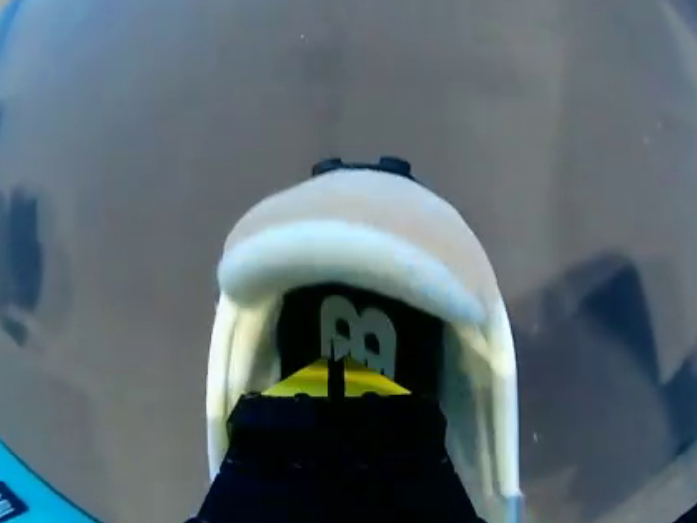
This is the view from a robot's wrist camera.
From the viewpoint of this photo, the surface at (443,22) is 7 in away.
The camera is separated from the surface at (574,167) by 6 in.
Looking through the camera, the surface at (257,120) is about 7 in away.
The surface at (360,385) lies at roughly 4 in from the camera.
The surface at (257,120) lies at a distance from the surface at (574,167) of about 7 in.
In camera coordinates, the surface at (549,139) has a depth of 6 in.
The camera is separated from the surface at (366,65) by 7 in.
